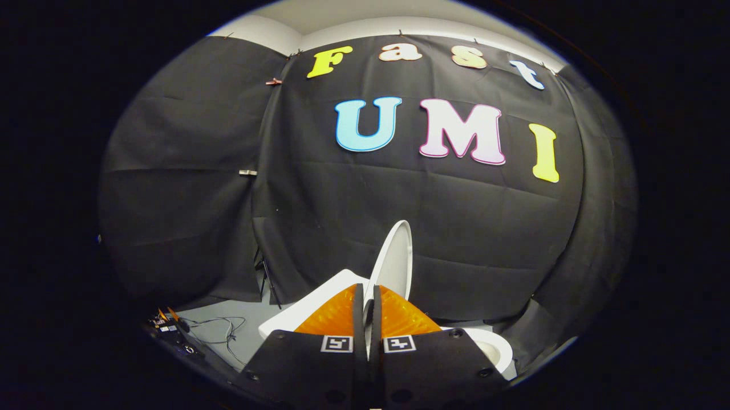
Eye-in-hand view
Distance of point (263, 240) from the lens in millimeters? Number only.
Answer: 1022
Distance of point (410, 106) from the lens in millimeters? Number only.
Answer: 685
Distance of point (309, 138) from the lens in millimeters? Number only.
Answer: 859
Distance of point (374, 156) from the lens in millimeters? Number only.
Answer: 753
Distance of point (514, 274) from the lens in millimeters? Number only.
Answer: 605
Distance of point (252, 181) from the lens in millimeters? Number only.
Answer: 998
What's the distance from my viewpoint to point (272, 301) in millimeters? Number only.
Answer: 1129
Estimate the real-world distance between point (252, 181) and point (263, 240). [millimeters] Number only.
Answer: 425
